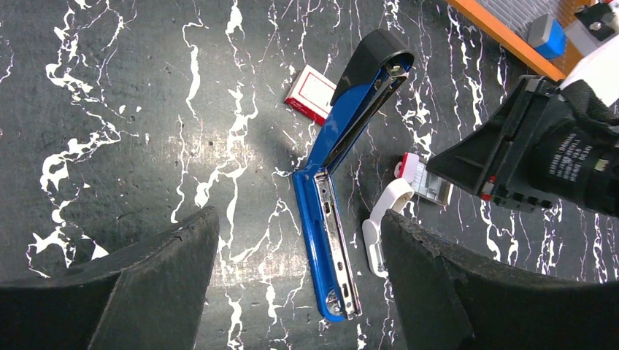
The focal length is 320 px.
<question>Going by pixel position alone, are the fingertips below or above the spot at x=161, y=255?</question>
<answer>In the photo, the fingertips are above the spot at x=161, y=255.</answer>
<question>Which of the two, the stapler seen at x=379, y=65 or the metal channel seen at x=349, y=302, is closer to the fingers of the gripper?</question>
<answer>The stapler — that one's closer.</answer>
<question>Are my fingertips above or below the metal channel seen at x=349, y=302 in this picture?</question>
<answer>The fingertips appear above the metal channel seen at x=349, y=302 in the picture.</answer>
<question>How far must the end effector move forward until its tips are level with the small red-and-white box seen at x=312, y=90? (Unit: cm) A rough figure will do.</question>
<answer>Around 17 cm forward.</answer>
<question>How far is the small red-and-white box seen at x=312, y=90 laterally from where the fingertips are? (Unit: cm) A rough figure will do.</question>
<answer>Estimate: 1 cm to the right.</answer>
